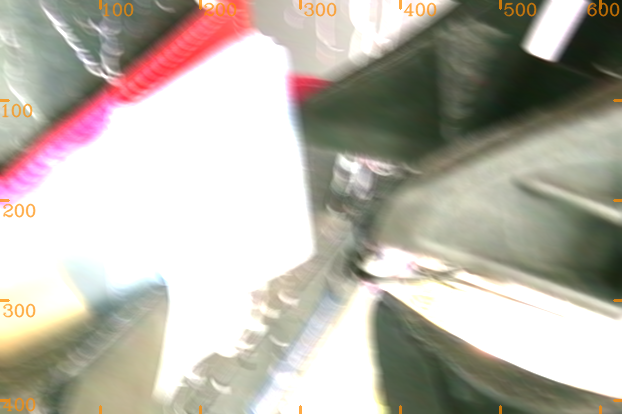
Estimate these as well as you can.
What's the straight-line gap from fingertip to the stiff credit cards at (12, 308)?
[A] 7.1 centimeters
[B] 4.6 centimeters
A

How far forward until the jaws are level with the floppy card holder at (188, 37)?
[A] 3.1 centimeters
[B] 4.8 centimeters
B

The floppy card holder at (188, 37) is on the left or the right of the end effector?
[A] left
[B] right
A

